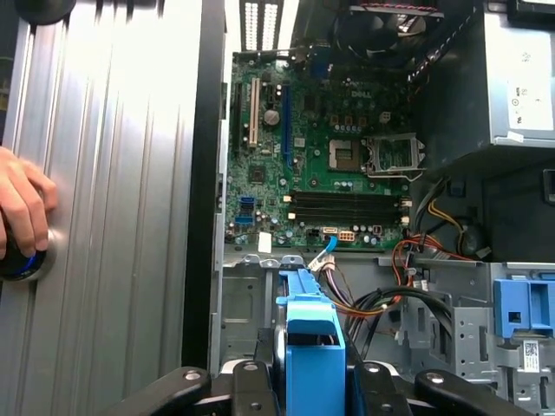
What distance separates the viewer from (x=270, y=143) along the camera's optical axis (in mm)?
432

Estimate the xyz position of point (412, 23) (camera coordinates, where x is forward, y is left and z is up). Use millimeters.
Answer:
(332, -132, 185)

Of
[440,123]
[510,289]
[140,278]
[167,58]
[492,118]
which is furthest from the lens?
[167,58]

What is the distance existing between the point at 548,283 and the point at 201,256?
0.28 metres

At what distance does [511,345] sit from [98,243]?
443 mm

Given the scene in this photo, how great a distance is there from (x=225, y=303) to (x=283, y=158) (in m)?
0.19

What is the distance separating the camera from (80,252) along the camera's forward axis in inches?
16.46

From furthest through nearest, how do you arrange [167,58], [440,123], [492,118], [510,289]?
[167,58]
[440,123]
[492,118]
[510,289]

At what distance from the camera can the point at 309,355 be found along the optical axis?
0.12 metres

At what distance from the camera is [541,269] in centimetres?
29.1

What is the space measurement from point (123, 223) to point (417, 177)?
0.37m

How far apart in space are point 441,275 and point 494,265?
77 mm

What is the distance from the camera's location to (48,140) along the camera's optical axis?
430 mm

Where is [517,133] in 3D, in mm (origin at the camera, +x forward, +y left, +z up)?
(307, -217, 71)

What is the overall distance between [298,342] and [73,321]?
0.39 m

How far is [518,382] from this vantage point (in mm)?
279

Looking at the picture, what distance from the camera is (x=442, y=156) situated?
0.38 m

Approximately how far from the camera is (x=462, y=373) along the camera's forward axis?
0.917ft

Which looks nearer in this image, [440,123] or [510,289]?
[510,289]

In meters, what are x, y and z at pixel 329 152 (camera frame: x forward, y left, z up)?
(0.436, -0.067, 0.075)

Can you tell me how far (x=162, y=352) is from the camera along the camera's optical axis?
1.356ft

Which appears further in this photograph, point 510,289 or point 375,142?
point 375,142

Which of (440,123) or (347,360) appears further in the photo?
(440,123)
